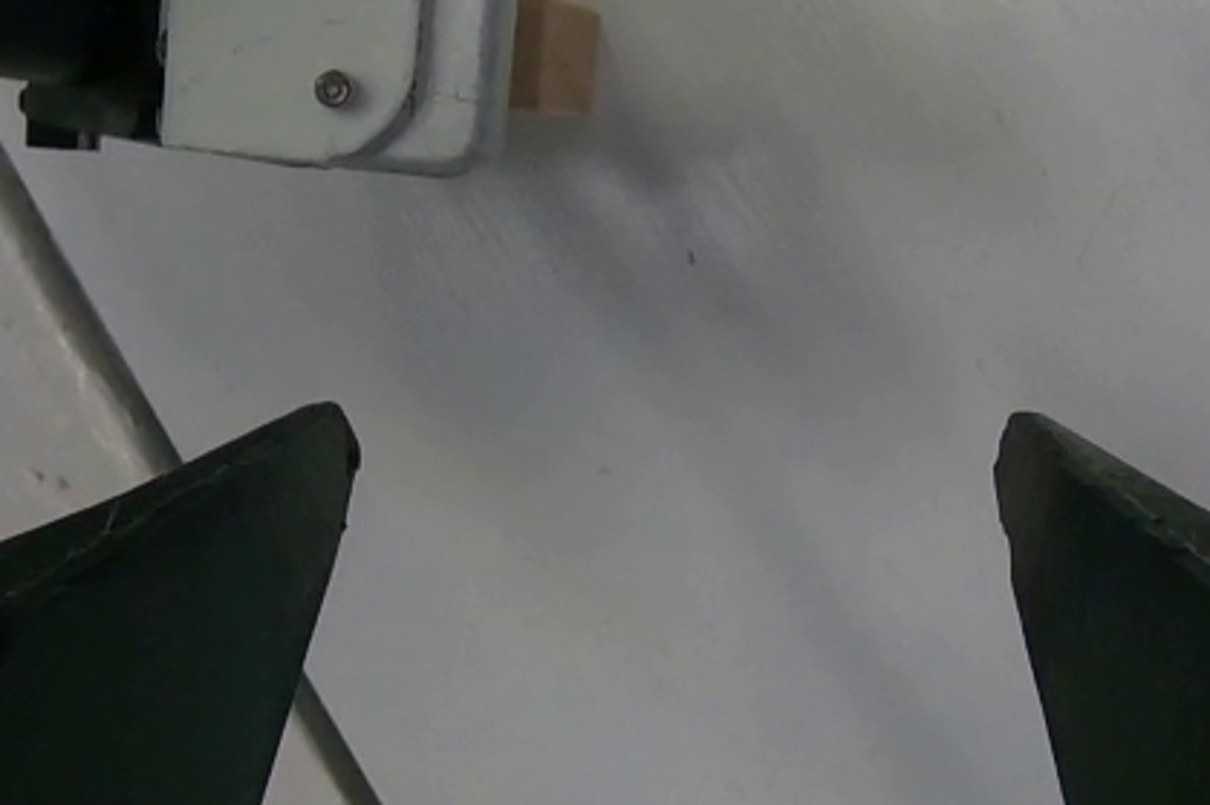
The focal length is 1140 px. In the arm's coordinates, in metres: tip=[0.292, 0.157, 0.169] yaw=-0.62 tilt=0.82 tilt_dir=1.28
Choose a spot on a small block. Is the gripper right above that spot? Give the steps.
Small block: at (558, 62)
Going straight down, the gripper lands at: (895, 304)
Offset right in the picture ≈ -0.086 m
Offset up in the picture ≈ 0.063 m
Picture right, in the arm's axes = (cos(yaw), sin(yaw)) = (cos(-0.62), sin(-0.62)) = (0.814, -0.581)
Picture up, in the arm's axes = (-sin(yaw), cos(yaw)) = (0.581, 0.814)
Move = offset right × picture right + offset up × picture up = -0.086 × (0.814, -0.581) + 0.063 × (0.581, 0.814) = (-0.033, 0.101) m
New position = tip + move = (0.292, 0.157) + (-0.033, 0.101) = (0.259, 0.258) m
Distance to move = √((-0.033)² + 0.101²) = 0.106 m
Lined up (within 0.02 m)? 0.106 ≥ 0.02, so no
